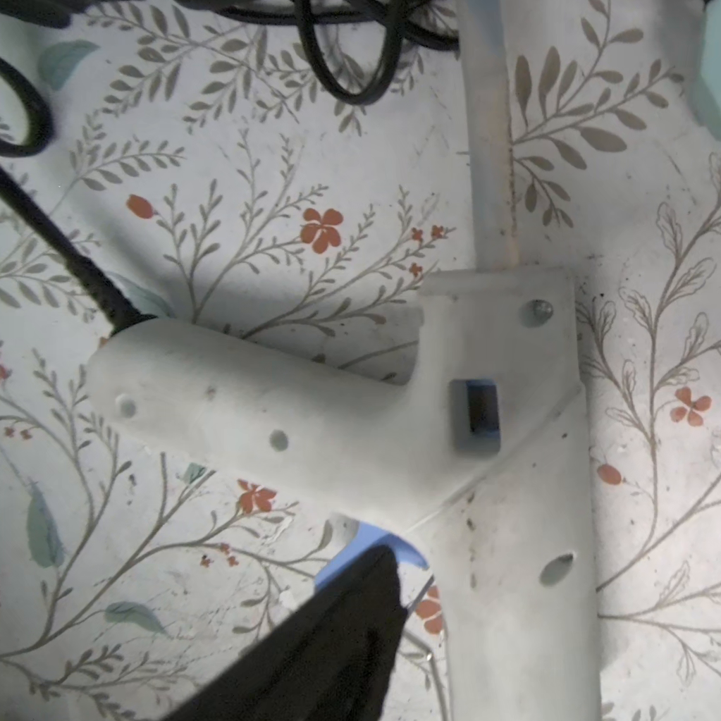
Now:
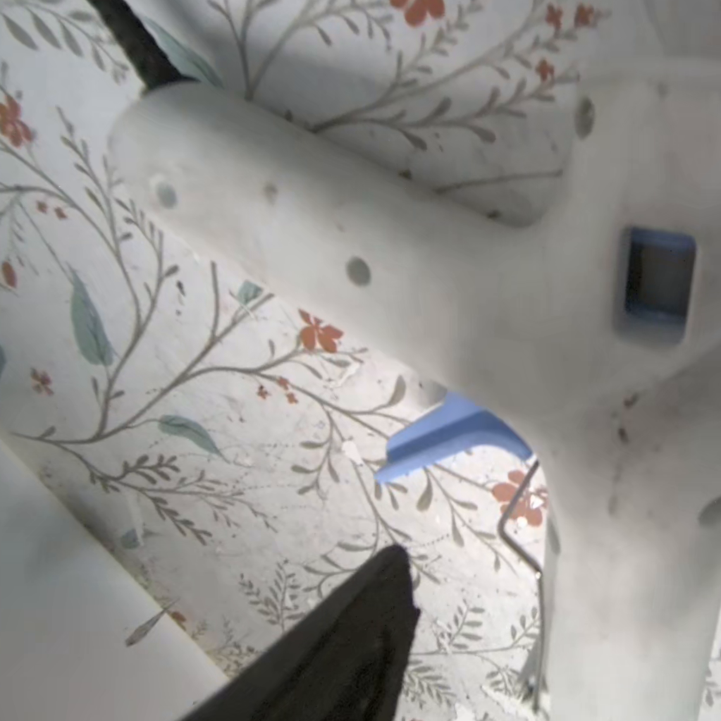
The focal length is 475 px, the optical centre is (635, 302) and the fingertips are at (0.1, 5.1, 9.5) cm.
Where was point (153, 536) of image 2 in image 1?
out of view
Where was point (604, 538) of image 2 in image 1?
[472, 611]
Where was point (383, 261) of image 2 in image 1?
[297, 429]
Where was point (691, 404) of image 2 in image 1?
[513, 492]
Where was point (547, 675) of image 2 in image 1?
out of view
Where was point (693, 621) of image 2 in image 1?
[558, 674]
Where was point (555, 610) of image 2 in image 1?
[453, 690]
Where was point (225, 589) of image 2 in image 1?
out of view
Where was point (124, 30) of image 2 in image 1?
[98, 290]
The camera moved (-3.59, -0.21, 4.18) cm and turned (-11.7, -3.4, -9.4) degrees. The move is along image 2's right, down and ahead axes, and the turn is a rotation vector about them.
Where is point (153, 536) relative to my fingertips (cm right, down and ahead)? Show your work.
Same point in image 1: out of view, so can't triangulate
Depth ≈ 18.3 cm
Right of the camera ≈ -18.6 cm
Down from the camera ≈ 8.5 cm
Offset = (right, down, depth) - fingertips = (-18.6, 8.5, 18.3) - (0.1, 5.1, 9.5) = (-18.7, 3.4, 8.8) cm
Would closing now pinch that exact spot? no
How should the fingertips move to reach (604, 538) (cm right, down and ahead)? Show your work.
Same point in image 1: (472, 611)
Lens distortion: small
Corrected for the turn = (472, 611) rotated by (11.7, 3.4, 9.4) degrees = (481, 460)
Shift in x = 481 - 604 = -123 px
Pixels from centre = 481 - 635 = -154 px
Depth = (focal length × move right - pixels from centre × move ahead) / shift = (475 × (-3.59) - (-154) × 4.18) / (-123) = (-1705.25 - (-643.72)) / (-123) = -1061.53 / (-123) = 8.6 cm
Right of the camera ≈ -0.6 cm
Down from the camera ≈ 4.0 cm
Offset = (right, down, depth) - fingertips = (-0.6, 4.0, 8.6) - (0.1, 5.1, 9.5) = (-0.7, -1.1, -0.9) cm
Would closing now pinch that exact spot? maybe
